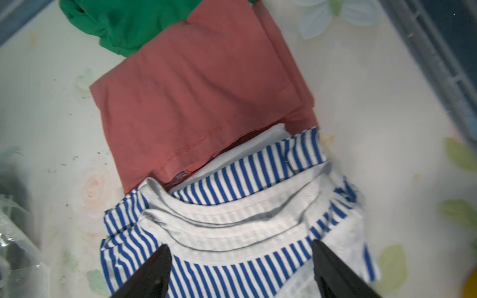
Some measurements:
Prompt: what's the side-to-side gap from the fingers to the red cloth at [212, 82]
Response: left by 34 mm

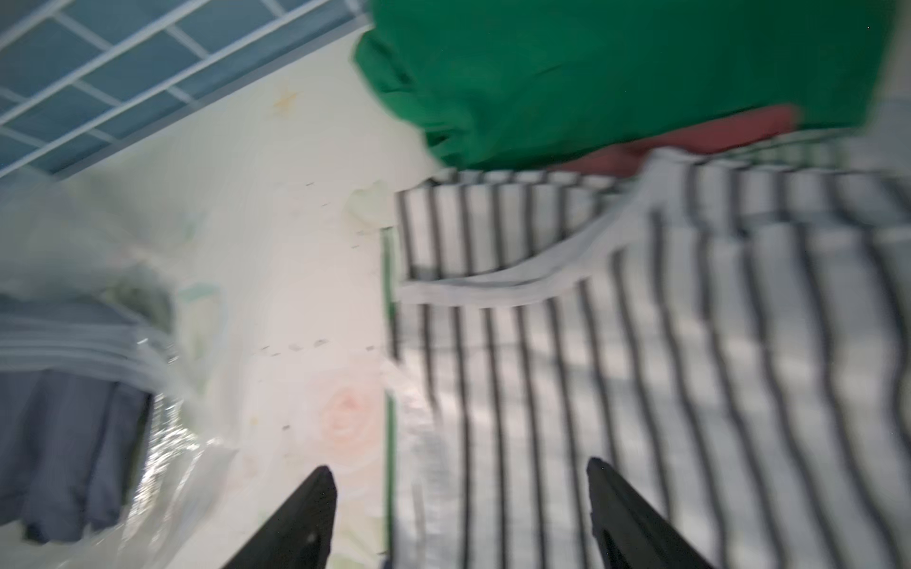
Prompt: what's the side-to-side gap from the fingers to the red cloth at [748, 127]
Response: right by 161 mm

